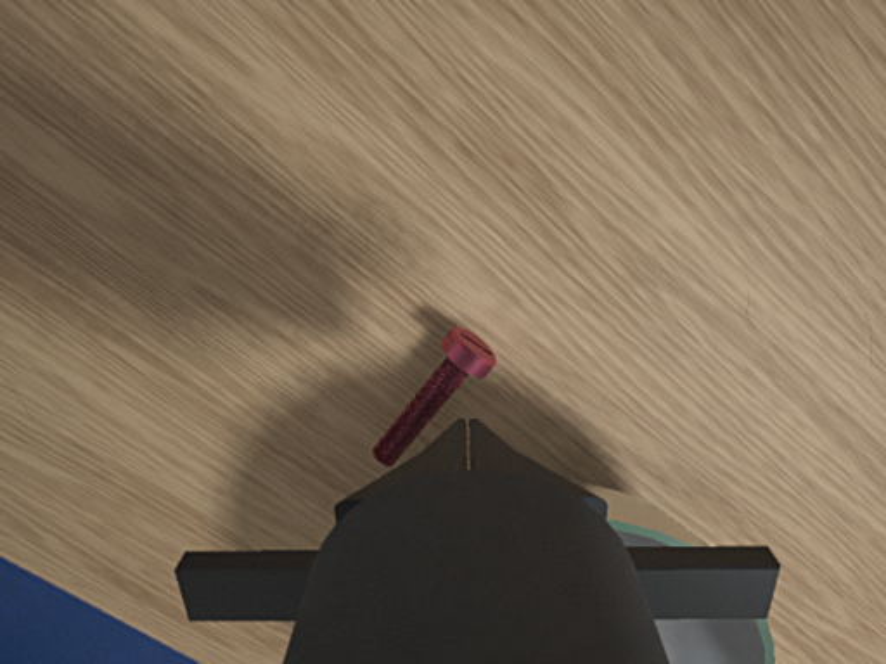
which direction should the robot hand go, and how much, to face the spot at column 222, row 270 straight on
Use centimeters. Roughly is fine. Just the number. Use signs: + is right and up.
[-8, 4]
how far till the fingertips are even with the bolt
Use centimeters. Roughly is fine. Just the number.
3
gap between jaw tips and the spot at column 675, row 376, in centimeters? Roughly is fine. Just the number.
9
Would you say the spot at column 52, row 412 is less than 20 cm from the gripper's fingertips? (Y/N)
Y
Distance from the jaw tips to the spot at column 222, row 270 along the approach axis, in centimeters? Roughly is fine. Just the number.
5
